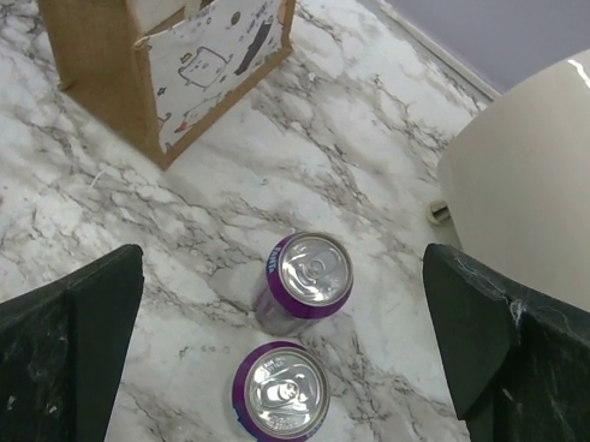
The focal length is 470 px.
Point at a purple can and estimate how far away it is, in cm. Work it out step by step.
Pixel: (280, 395)
Endpoints: (245, 358), (316, 430)
Size in pixels = √((316 - 245)² + (430 - 358)²) = 101 px
Real size ≈ 6.2 cm
Depth = focal length × real size / size in pixels = 470 × 6.2 / 101 = 28.9 cm
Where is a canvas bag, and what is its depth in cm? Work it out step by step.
Pixel: (165, 0)
Endpoints: (48, 36), (288, 36)
Size in pixels = 288 - 48 = 240 px
Real size ≈ 23.7 cm
Depth = focal length × real size / size in pixels = 470 × 23.7 / 240 = 46.4 cm
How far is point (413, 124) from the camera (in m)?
0.556
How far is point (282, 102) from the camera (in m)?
0.526
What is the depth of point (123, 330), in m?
0.131
